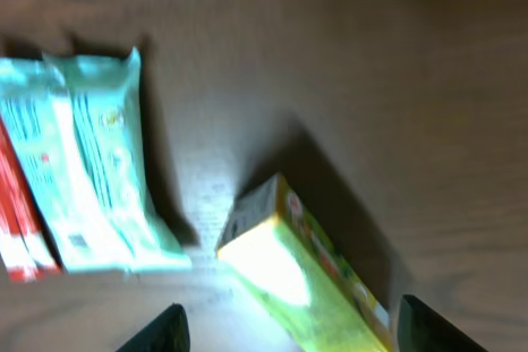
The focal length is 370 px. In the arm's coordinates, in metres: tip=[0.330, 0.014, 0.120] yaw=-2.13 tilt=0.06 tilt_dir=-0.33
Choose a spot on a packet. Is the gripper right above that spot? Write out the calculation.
Packet: at (67, 97)
Spot straight below the gripper: (288, 182)
Error right in the picture ≈ -0.107 m
Error up in the picture ≈ 0.047 m
Picture right, in the arm's axes = (cos(yaw), sin(yaw)) = (cos(-2.13), sin(-2.13)) = (-0.531, -0.848)
Picture up, in the arm's axes = (-sin(yaw), cos(yaw)) = (0.848, -0.531)
Move = error right × picture right + error up × picture up = -0.107 × (-0.531, -0.848) + 0.047 × (0.848, -0.531) = (0.097, 0.066) m
Goal = tip + move = (0.330, 0.014) + (0.097, 0.066) = (0.427, 0.080) m
Length of the move = √(0.097² + 0.066²) = 0.117 m
Lined up (within 0.02 m)? 0.117 ≥ 0.02, so no
